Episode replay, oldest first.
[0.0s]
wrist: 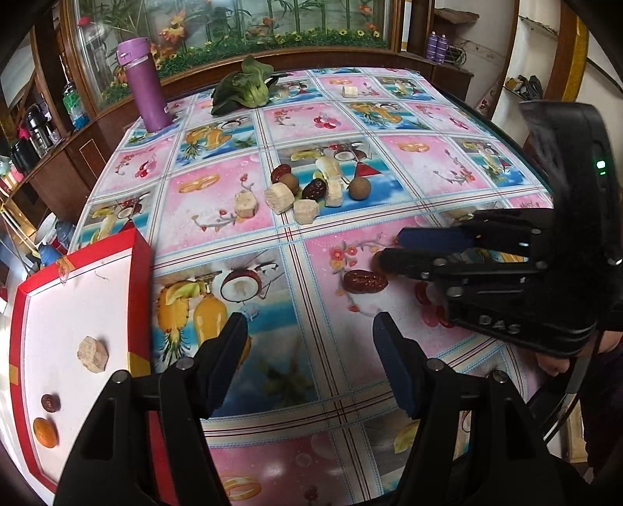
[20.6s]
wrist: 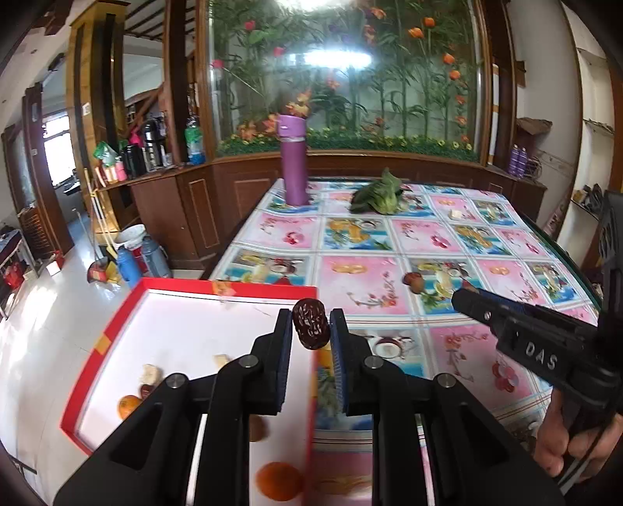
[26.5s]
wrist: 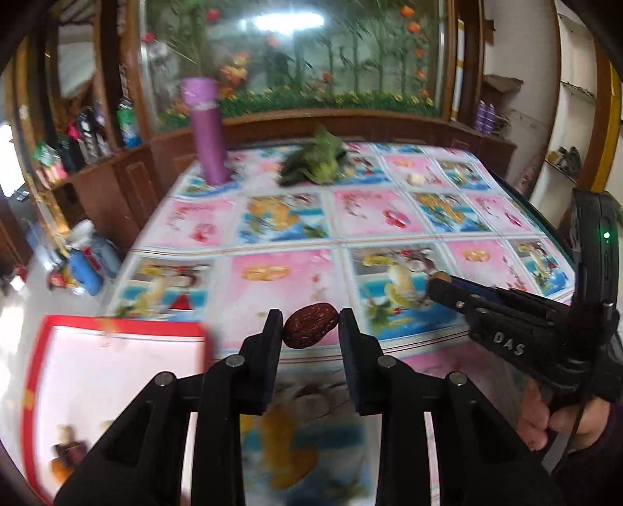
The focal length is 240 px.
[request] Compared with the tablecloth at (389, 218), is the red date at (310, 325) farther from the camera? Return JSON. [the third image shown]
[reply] {"answer": false}
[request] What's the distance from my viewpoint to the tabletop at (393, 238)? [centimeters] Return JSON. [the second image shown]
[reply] {"answer_cm": 44.1}
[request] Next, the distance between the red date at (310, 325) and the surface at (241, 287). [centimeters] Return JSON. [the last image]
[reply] {"answer_cm": 16.2}
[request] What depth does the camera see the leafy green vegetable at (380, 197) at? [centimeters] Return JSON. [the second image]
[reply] {"answer_cm": 49.8}
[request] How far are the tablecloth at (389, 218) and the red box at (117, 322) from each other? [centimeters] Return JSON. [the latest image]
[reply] {"answer_cm": 37.3}
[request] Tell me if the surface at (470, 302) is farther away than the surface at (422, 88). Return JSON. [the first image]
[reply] {"answer": false}
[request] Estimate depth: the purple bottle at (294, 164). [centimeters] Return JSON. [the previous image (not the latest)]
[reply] {"answer_cm": 52.6}
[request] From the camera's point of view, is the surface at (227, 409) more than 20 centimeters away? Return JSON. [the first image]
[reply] {"answer": false}
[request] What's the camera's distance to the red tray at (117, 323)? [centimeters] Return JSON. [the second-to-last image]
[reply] {"answer_cm": 23.0}
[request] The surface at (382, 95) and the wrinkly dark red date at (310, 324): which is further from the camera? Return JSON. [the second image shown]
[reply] {"answer": "surface at (382, 95)"}
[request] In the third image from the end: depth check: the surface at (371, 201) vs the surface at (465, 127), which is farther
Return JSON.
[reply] {"answer": "surface at (465, 127)"}
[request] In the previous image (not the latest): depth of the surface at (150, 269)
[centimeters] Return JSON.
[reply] {"answer_cm": 136.6}
